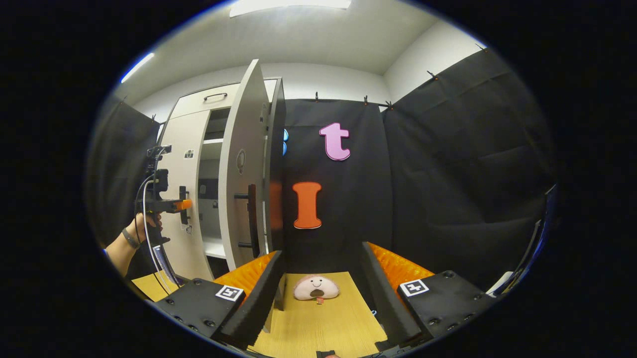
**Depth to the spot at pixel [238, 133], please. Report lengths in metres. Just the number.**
0.256

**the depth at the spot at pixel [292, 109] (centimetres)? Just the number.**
101.2

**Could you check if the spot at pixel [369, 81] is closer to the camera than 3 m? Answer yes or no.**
yes

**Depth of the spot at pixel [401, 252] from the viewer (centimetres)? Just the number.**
82.8

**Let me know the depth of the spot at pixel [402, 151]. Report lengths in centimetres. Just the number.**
93.3

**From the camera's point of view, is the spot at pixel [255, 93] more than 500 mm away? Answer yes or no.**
no

